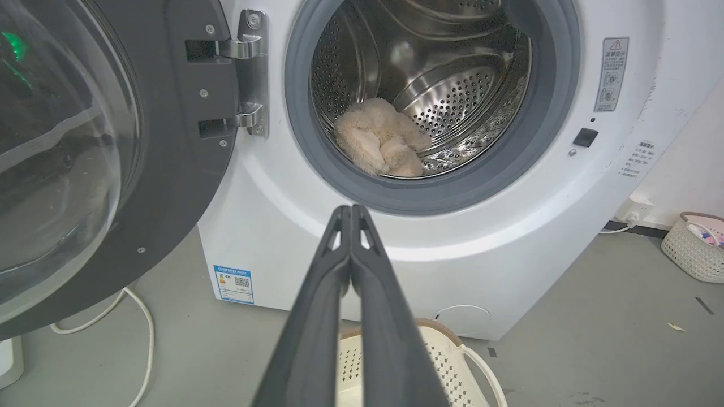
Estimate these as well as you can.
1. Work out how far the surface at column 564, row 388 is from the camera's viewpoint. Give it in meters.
About 0.556 meters.
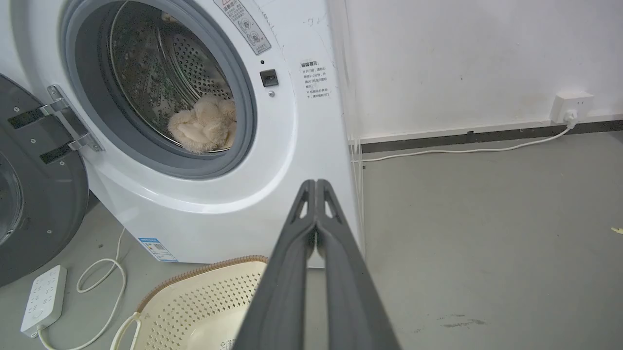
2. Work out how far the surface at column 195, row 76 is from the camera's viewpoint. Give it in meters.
About 0.680 meters.
